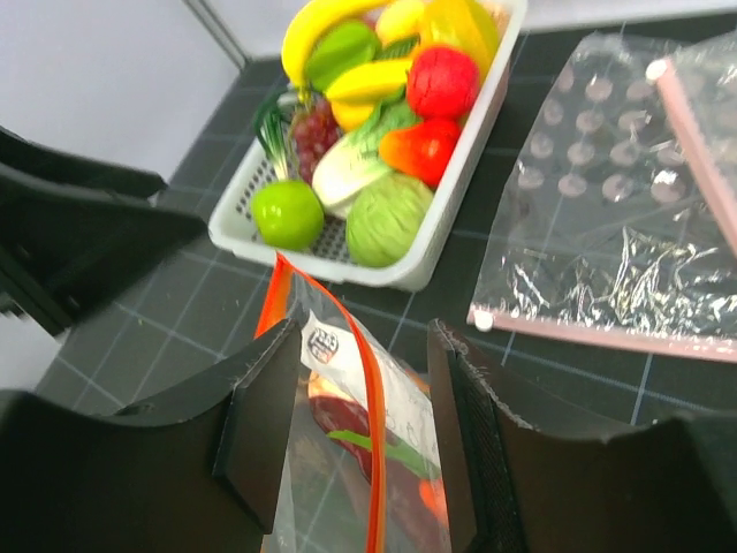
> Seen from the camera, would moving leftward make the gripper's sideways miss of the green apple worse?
no
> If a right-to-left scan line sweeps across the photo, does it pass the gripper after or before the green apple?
before
